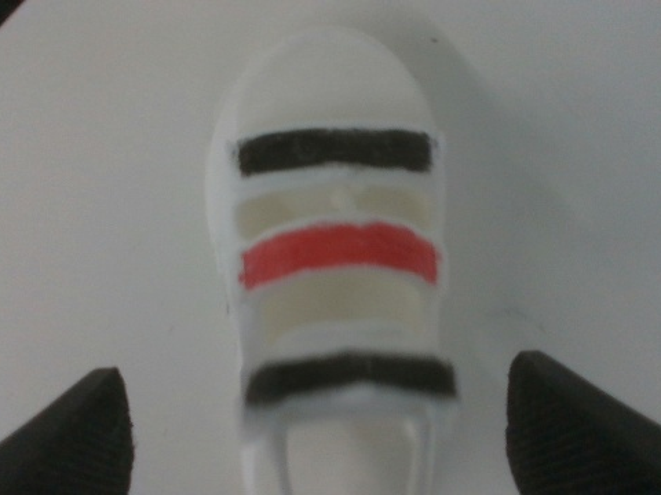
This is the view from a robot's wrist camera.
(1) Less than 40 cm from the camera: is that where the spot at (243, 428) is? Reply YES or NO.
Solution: YES
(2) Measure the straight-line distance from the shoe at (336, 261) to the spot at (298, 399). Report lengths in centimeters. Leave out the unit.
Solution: 2.9
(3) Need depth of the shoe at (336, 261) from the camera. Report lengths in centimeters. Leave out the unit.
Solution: 12.7
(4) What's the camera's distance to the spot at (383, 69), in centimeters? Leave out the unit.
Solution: 14.4
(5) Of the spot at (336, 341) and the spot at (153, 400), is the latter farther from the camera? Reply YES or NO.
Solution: YES
